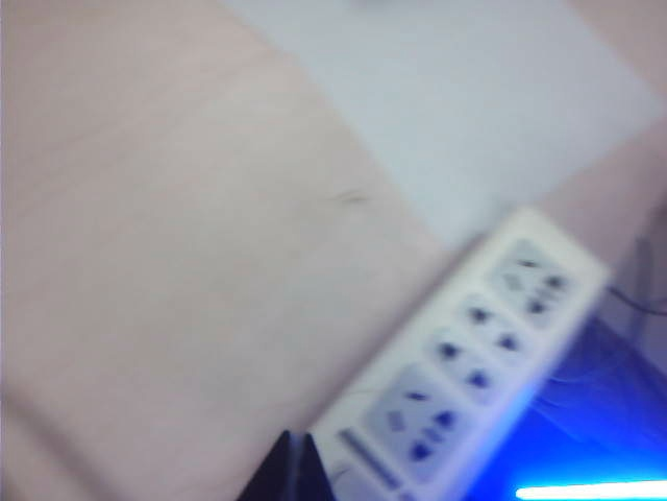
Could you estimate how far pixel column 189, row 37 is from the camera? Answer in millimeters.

293 millimeters.

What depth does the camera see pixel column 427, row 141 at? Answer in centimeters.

29.2 centimeters.

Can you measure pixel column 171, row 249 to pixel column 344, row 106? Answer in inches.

5.3 inches.

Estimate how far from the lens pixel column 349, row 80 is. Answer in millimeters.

300 millimeters.

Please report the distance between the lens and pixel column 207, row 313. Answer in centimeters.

23.5 centimeters.

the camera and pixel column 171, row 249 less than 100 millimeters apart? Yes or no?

No.

